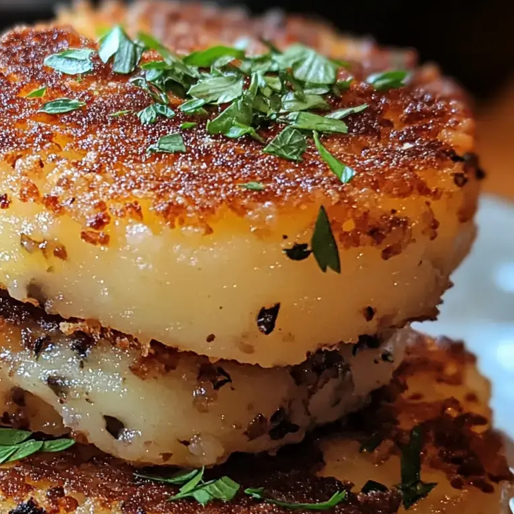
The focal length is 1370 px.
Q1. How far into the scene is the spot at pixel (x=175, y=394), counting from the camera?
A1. approx. 7.3 inches

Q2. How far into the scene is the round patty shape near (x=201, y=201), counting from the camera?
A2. approx. 6.8 inches

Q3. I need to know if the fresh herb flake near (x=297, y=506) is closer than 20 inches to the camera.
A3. yes

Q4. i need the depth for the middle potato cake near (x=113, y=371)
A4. approx. 7.3 inches

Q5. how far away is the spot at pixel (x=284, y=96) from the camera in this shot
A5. approx. 8.0 inches

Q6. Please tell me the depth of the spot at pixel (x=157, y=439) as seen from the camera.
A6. approx. 7.3 inches

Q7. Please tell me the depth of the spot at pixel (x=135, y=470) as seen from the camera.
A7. approx. 7.5 inches

